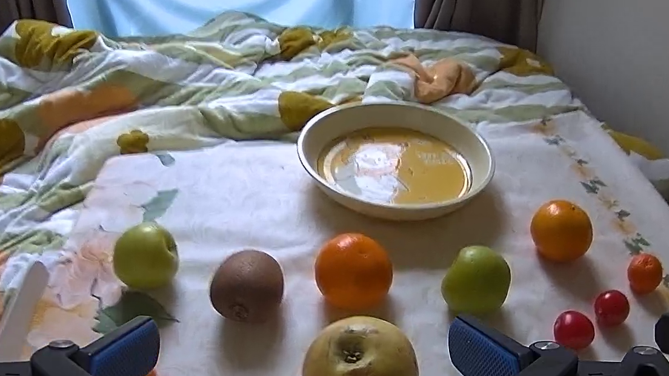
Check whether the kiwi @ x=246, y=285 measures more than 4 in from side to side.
No.
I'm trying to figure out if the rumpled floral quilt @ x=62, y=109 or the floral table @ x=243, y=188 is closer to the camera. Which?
The floral table.
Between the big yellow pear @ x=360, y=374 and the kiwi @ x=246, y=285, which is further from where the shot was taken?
The kiwi.
